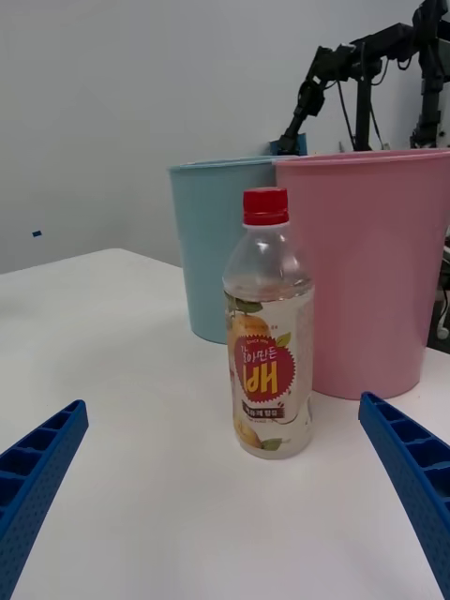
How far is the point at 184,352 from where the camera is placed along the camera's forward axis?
46.5 cm

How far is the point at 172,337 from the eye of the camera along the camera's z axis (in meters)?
0.51

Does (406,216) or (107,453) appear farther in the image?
(107,453)

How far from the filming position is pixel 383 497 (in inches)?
10.06

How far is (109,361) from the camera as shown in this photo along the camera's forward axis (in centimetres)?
45.9

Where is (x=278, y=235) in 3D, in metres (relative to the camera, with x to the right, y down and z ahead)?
(0.039, -0.045, 0.249)

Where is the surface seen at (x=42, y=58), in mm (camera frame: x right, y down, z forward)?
(-608, -832, 1235)

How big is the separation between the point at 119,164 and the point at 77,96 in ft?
0.91

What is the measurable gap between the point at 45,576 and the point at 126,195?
149.0 cm

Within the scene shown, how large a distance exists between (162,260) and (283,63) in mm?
1221

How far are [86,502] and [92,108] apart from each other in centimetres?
146.4

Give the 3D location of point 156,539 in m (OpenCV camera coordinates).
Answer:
(-0.043, 0.156, 0.239)

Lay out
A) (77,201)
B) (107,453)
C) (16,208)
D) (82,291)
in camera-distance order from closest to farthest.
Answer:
(107,453) < (82,291) < (16,208) < (77,201)

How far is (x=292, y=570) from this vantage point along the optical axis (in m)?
0.22

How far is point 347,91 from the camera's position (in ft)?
7.48

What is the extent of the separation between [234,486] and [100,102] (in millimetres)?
1505

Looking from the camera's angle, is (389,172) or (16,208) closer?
(389,172)

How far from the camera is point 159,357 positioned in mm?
460

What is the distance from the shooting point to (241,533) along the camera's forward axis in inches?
9.42

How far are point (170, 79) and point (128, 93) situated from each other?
0.683 ft

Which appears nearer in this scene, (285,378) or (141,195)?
(285,378)

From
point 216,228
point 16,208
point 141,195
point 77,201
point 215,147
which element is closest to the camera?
point 216,228

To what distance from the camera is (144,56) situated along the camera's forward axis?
1.44 metres
